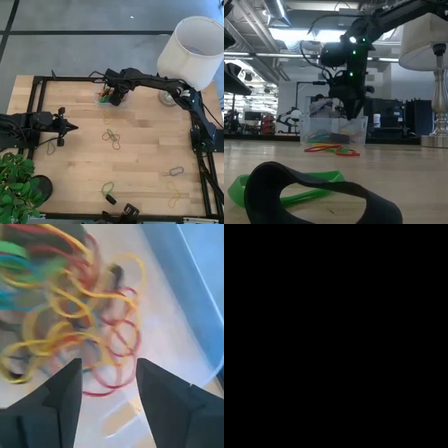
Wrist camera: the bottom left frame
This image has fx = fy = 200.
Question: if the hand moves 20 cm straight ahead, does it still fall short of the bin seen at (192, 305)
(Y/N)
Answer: N

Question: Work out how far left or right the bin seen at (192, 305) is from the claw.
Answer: Right 101 mm

